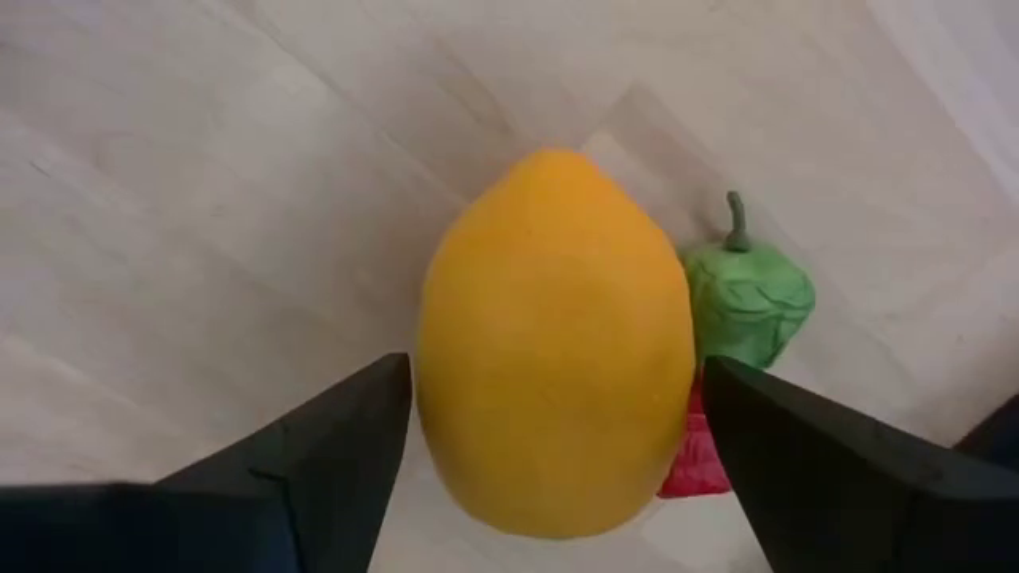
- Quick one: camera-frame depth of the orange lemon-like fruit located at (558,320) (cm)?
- 8.5 centimetres.
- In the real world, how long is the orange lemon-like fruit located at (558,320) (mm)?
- 73 millimetres.
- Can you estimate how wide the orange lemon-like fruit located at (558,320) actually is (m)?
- 0.051 metres.
